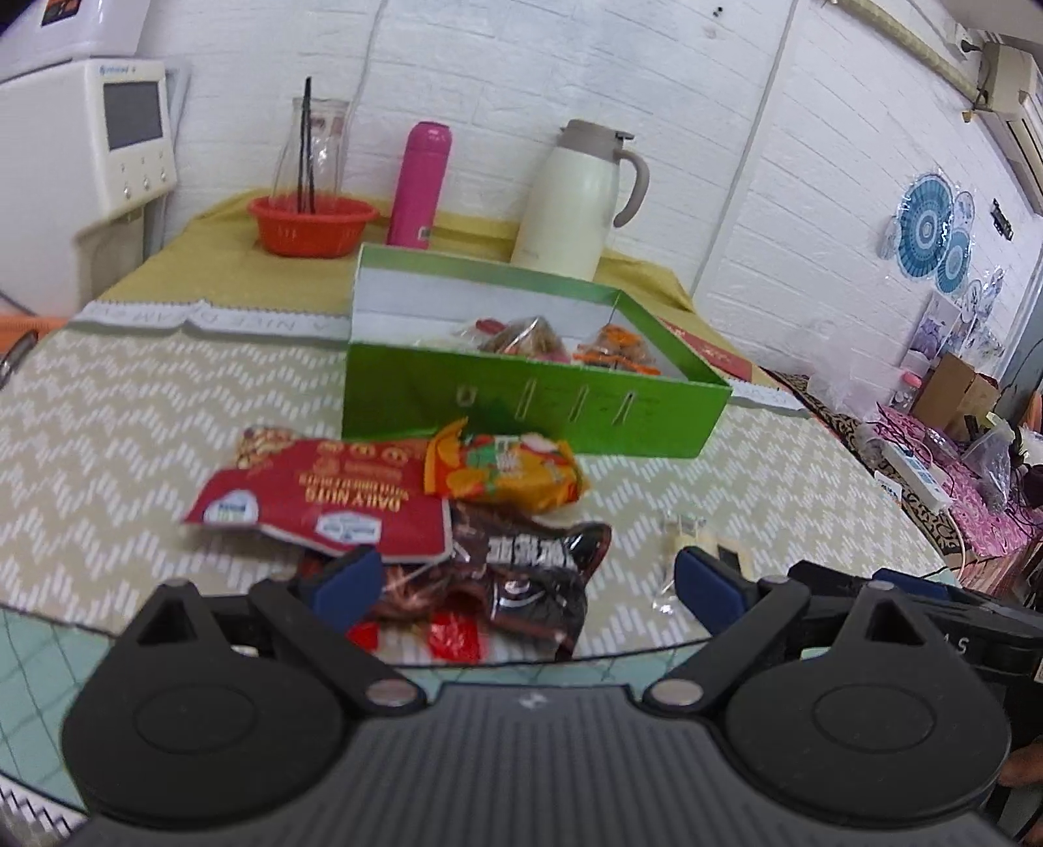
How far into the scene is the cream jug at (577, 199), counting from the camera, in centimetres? 63.5 cm.
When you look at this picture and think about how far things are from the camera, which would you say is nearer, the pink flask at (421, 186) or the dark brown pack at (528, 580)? The dark brown pack.
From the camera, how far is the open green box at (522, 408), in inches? 12.1 in.
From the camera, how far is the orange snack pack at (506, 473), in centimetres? 26.8 cm.
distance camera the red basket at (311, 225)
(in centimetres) 50.4 cm.
